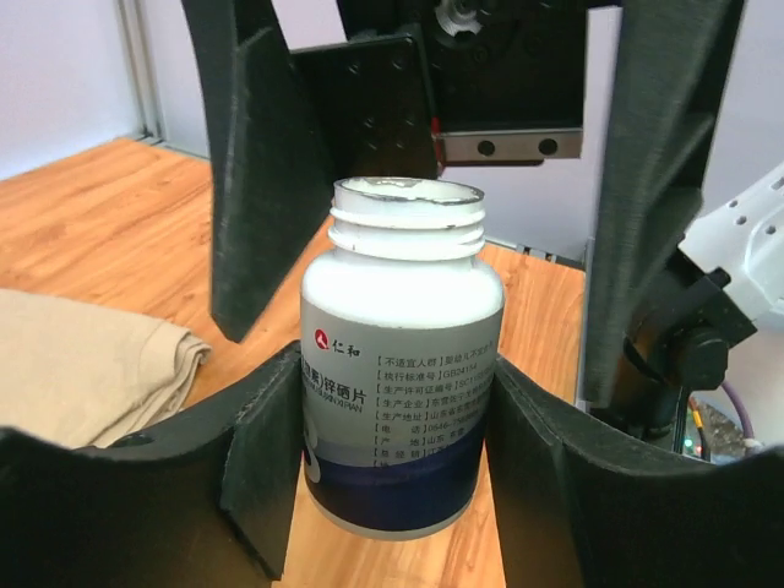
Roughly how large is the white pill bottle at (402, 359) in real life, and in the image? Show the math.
Actual size ≈ 8.5 cm
Edge pixels: (402, 179), (402, 539)
Size in the image = 539 − 179 = 360 px
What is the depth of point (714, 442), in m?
0.40
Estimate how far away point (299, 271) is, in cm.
52.1
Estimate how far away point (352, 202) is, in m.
0.10
